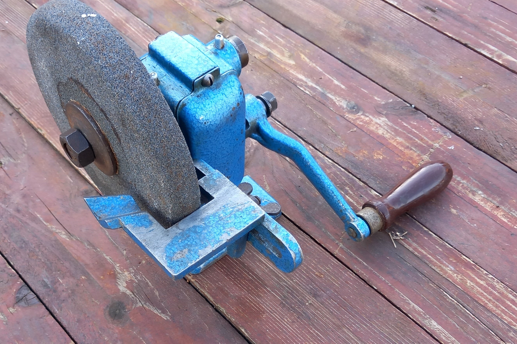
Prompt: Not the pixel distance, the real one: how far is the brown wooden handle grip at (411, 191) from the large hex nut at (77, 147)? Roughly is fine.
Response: 26 centimeters

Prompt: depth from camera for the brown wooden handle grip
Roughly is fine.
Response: 54 centimeters

